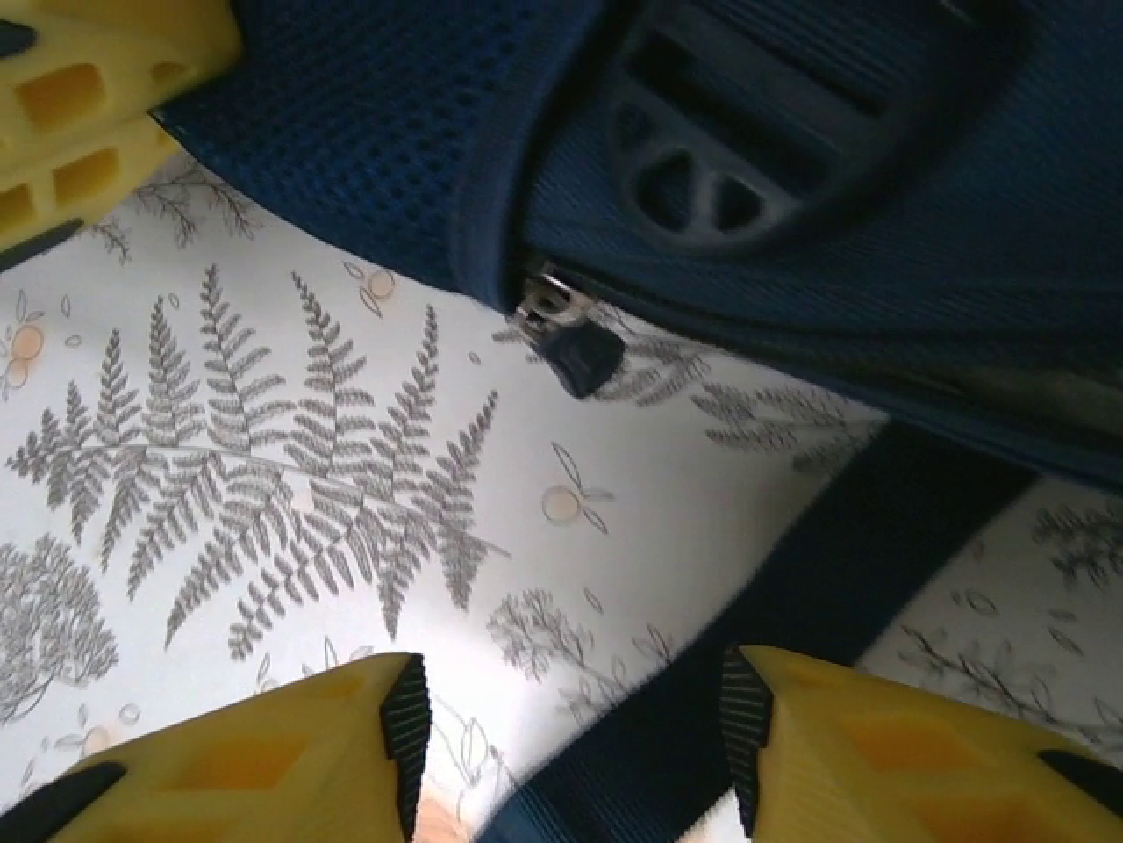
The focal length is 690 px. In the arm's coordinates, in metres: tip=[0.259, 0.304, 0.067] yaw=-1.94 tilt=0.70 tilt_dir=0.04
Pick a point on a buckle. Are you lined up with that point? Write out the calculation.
Buckle: pixel (743, 150)
Spot straight below the gripper: (651, 638)
Offset right in the picture ≈ 0.028 m
Offset up in the picture ≈ 0.057 m
Picture right, in the arm's axes = (cos(yaw), sin(yaw)) = (cos(-1.94), sin(-1.94)) = (-0.361, -0.933)
Picture up, in the arm's axes = (-sin(yaw), cos(yaw)) = (0.933, -0.361)
Move = offset right × picture right + offset up × picture up = 0.028 × (-0.361, -0.933) + 0.057 × (0.933, -0.361) = (0.043, -0.047) m
Target = tip + move = (0.259, 0.304) + (0.043, -0.047) = (0.302, 0.257) m
Distance to move = √(0.043² + (-0.047)²) = 0.064 m
Lined up (within 0.02 m)? 0.064 ≥ 0.02, so no
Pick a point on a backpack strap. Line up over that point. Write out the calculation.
Backpack strap: pixel (641, 777)
Spot straight below the gripper: (651, 638)
Offset right in the picture ≈ -0.002 m
Offset up in the picture ≈ -0.025 m
Picture right, in the arm's axes = (cos(yaw), sin(yaw)) = (cos(-1.94), sin(-1.94)) = (-0.361, -0.933)
Picture up, in the arm's axes = (-sin(yaw), cos(yaw)) = (0.933, -0.361)
Move = offset right × picture right + offset up × picture up = -0.002 × (-0.361, -0.933) + (-0.025) × (0.933, -0.361) = (-0.023, 0.011) m
Target = tip + move = (0.259, 0.304) + (-0.023, 0.011) = (0.236, 0.315) m
Distance to move = √((-0.023)² + 0.011²) = 0.025 m
Already lined up (within 0.02 m)? 0.025 ≥ 0.02, so no
